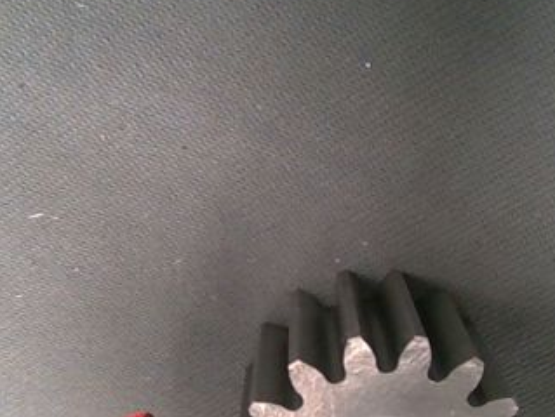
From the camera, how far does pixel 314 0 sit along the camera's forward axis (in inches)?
3.84

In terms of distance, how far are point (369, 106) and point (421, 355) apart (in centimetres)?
3.8

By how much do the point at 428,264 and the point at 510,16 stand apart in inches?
1.53

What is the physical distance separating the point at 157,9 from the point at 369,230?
0.146 feet

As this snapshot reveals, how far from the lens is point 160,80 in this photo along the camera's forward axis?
0.10m

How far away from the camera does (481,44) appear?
0.10 meters

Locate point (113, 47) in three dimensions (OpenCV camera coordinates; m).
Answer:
(-0.023, -0.022, 0.100)

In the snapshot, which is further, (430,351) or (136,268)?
(136,268)

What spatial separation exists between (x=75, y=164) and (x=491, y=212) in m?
0.06

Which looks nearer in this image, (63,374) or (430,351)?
(430,351)

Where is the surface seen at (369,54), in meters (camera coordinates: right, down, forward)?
(0.013, -0.022, 0.099)

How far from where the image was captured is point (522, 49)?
0.324ft

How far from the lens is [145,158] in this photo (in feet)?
0.34

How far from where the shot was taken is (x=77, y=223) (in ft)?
0.35

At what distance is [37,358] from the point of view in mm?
114

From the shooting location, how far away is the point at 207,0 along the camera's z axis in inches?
3.85

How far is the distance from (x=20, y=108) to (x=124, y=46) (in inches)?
0.72

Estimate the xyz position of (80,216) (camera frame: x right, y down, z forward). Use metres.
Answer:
(-0.030, 0.001, 0.107)

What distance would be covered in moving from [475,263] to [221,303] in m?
0.04

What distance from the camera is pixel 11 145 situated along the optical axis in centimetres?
10.4

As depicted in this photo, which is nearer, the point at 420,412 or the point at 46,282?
the point at 420,412
